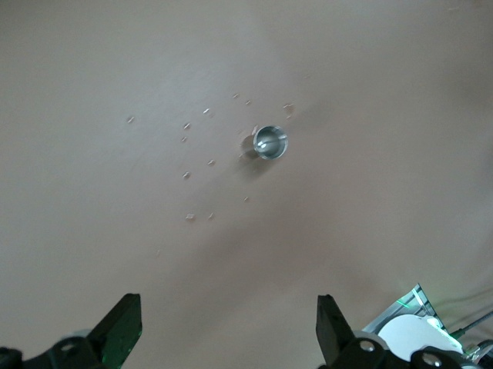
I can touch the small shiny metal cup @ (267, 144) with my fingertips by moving 4.1 centimetres to the right, 10.6 centimetres up and 36.6 centimetres forward.
